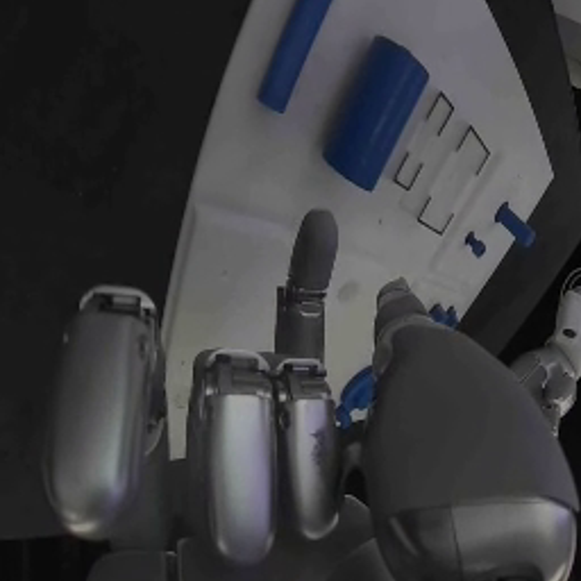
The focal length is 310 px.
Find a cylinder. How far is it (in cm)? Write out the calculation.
Position in the image: (377, 114)
Endpoints: (343, 174), (405, 50)
Size in pixels = sqrt((405 - 343)^2 + (174 - 50)^2) = 139 px
Physical size: about 5.8 cm
Distance = focal length * physical size / size in pixels = 310 * 5.8 / 139 = 12.9 cm
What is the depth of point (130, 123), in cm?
10.7
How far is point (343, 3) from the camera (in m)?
0.116
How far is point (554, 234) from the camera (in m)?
0.451
